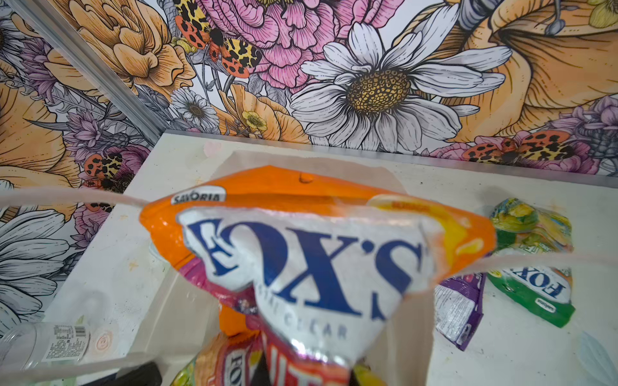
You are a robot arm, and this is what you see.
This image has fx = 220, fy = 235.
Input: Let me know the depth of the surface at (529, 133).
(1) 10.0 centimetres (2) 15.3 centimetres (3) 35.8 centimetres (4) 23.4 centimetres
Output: (3)
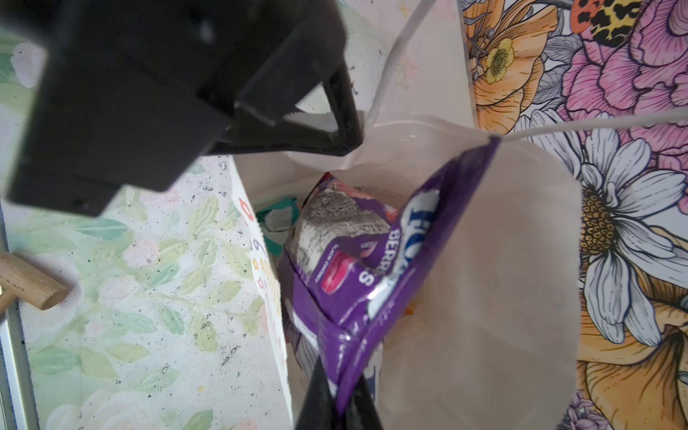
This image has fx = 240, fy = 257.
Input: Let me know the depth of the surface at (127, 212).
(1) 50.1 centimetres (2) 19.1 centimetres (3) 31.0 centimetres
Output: (3)
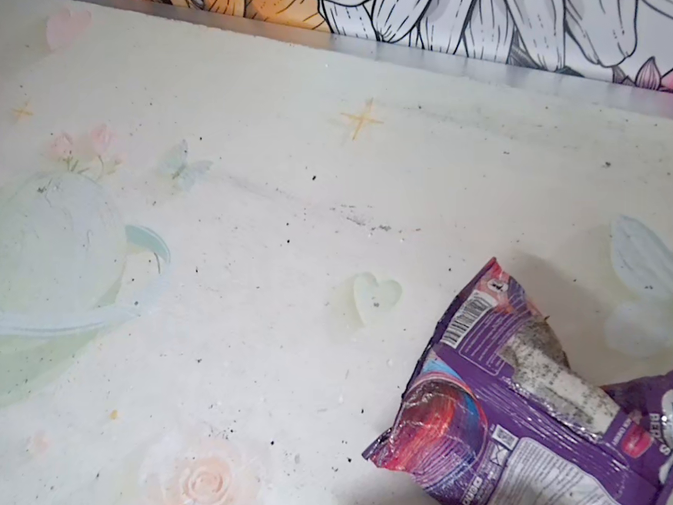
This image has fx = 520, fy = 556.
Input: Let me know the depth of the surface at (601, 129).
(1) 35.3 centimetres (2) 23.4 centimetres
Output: (1)
